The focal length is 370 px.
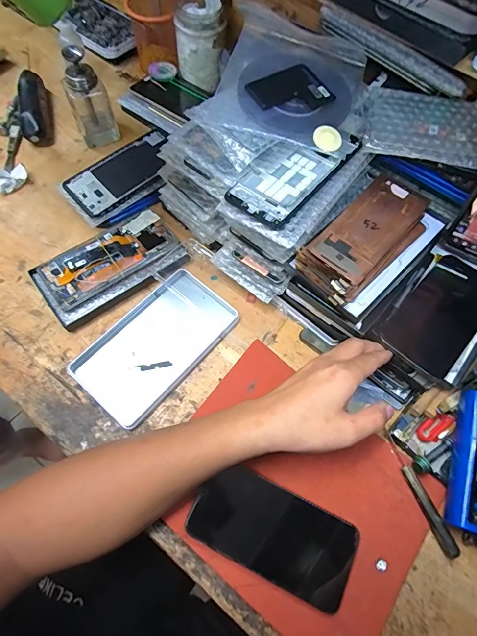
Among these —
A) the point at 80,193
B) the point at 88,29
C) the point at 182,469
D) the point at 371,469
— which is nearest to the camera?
the point at 182,469

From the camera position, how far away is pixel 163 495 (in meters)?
0.32

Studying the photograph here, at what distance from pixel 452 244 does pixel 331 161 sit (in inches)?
6.98

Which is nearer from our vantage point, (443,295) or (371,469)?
(371,469)

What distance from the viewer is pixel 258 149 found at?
37.9cm

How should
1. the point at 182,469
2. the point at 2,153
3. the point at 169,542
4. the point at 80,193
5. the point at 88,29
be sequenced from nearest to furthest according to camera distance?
the point at 182,469 < the point at 169,542 < the point at 80,193 < the point at 2,153 < the point at 88,29

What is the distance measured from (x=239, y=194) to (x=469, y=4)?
25.0 cm

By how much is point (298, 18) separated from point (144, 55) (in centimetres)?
27.4

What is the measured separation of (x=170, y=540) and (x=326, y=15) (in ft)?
1.82

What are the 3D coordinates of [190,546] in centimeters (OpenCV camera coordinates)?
(-4.5, 21.4, 34.7)

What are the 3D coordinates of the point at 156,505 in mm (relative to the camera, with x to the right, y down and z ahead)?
(-70, 160, 316)

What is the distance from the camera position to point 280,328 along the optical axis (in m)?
0.46

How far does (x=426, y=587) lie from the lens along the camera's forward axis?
350 mm

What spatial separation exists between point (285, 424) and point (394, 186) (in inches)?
12.12

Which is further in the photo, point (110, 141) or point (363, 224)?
point (110, 141)

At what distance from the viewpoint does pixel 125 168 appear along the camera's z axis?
526 mm

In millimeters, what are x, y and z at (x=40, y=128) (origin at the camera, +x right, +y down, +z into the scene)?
(-289, -277, 540)

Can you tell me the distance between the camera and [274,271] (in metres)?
0.42

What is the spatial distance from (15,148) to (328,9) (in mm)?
459

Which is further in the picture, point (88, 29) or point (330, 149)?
point (88, 29)

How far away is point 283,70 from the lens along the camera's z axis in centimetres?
40.5

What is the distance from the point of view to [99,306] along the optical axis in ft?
1.44

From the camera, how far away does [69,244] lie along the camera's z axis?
1.574 ft
